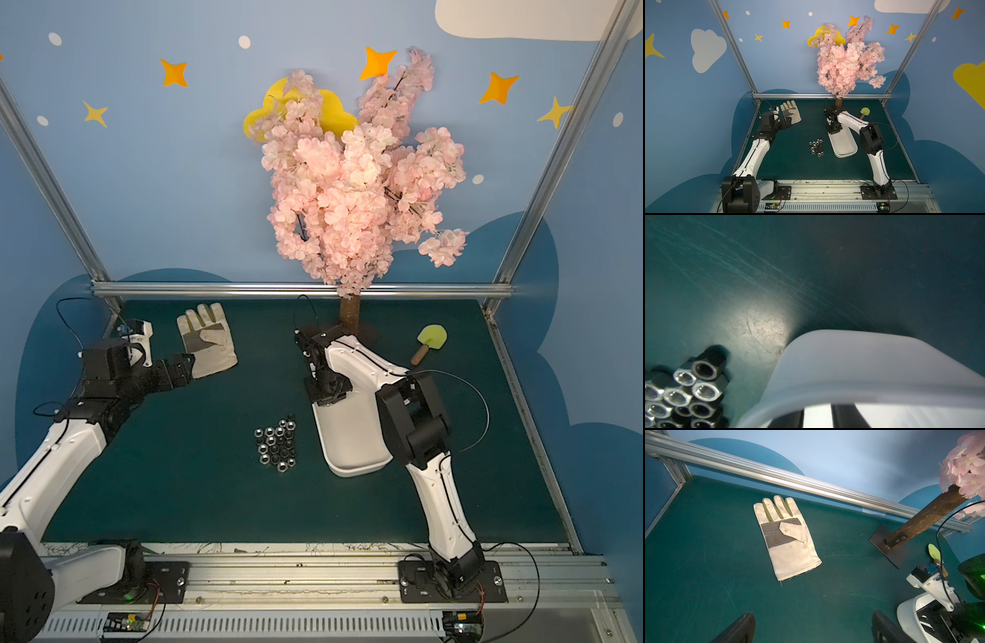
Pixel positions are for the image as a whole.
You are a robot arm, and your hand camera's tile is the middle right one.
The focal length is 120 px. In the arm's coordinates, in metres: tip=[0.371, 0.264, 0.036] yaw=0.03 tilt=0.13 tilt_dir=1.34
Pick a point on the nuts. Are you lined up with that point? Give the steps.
Nuts: at (681, 392)
Where the gripper would land: (814, 367)
Gap right in the picture ≈ -0.123 m
Gap up in the picture ≈ -0.017 m
Picture right, in the arm's axes = (cos(yaw), sin(yaw)) = (cos(0.03), sin(0.03)) = (1.000, 0.030)
Picture up, in the arm's axes = (-sin(yaw), cos(yaw)) = (-0.030, 1.000)
Move = gap right · picture right + gap up · picture up = -0.123 · (1.000, 0.030) + (-0.017) · (-0.030, 1.000) = (-0.122, -0.021) m
New position = tip + move = (0.371, 0.264) + (-0.122, -0.021) = (0.249, 0.243) m
Length of the move = √((-0.122)² + (-0.021)²) = 0.124 m
Lined up (within 0.02 m)? 0.124 ≥ 0.02, so no
